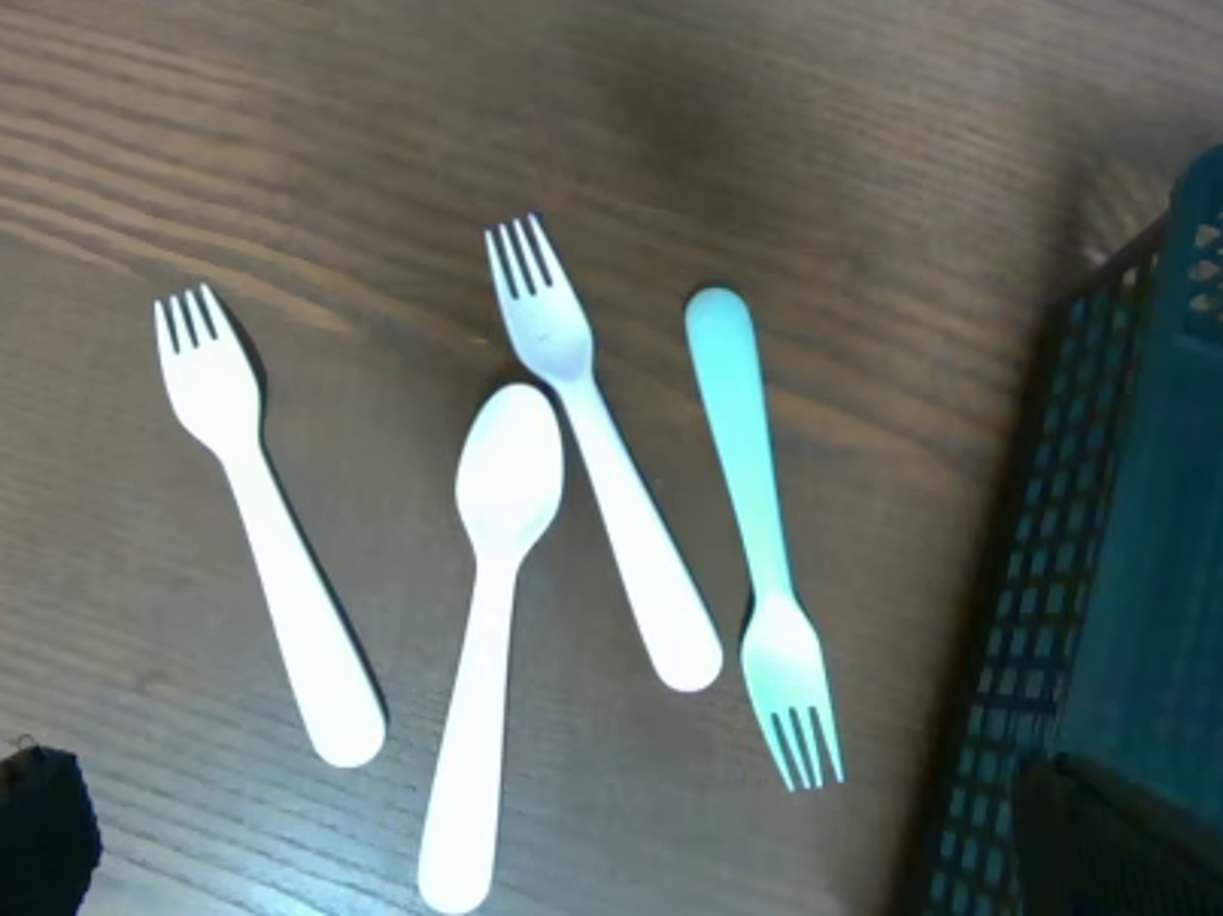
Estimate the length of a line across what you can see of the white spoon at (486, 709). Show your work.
Physical span ≈ 16.0 cm
Endpoints: (467, 910), (519, 388)
Apparent span = √((519 - 467)² + (910 - 388)²) = 525 px
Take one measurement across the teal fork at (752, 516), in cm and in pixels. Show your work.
Physical span ≈ 16.5 cm
Endpoints: (705, 289), (809, 791)
Apparent span = √((809 - 705)² + (791 - 289)²) = 513 px
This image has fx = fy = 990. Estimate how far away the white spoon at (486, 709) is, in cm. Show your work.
Depth = focal length × physical span / apparent span = 990 × 16.0 / 525 = 30.2 cm
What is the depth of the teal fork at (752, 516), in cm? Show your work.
Depth = focal length × physical span / apparent span = 990 × 16.5 / 513 = 31.8 cm
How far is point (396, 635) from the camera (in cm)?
30.7
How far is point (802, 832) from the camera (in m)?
0.307
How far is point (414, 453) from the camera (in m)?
0.316
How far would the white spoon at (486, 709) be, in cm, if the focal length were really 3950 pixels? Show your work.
Depth = focal length × physical span / apparent span = 3950 × 16.0 / 525 = 120.4 cm
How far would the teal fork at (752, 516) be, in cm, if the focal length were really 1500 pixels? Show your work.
Depth = focal length × physical span / apparent span = 1500 × 16.5 / 513 = 48.2 cm
